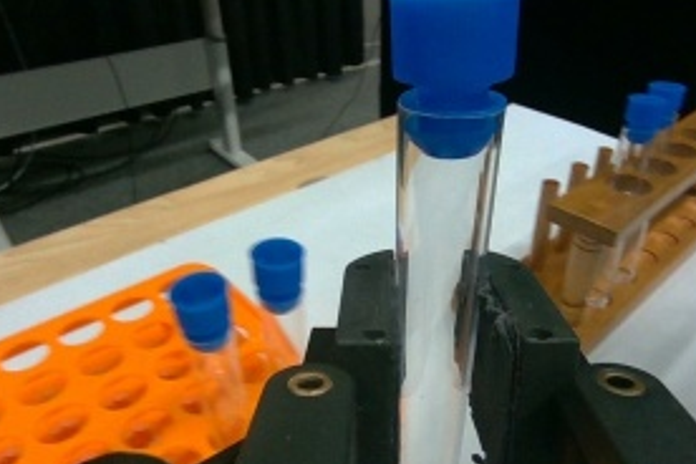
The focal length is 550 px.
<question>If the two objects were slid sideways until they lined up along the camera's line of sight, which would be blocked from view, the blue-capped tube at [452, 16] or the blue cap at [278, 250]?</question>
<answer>The blue cap.</answer>
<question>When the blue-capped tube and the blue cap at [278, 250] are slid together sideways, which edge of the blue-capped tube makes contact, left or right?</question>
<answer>Left.</answer>
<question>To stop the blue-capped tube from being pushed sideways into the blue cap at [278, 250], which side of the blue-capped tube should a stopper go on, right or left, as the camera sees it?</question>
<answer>Left.</answer>
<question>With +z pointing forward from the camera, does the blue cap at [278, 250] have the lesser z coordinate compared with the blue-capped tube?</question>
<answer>No.</answer>
